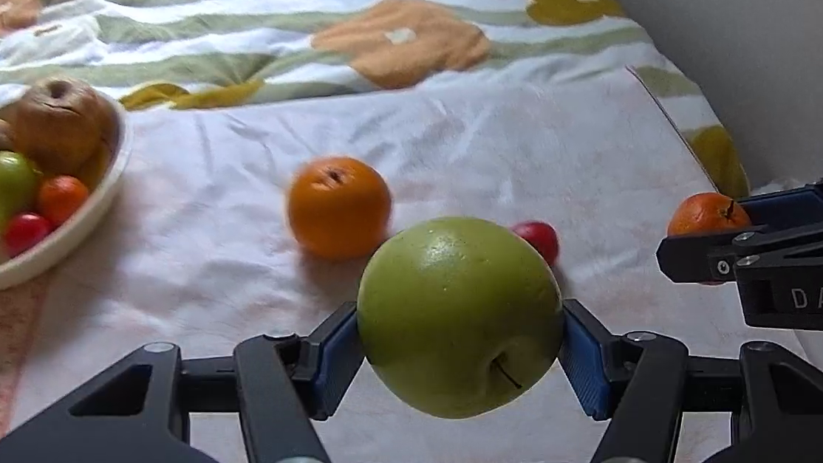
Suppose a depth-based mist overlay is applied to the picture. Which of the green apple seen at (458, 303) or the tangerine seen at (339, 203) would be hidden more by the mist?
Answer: the tangerine
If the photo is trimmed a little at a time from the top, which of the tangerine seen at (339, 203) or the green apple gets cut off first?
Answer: the tangerine
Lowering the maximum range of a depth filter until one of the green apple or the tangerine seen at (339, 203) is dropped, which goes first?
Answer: the tangerine
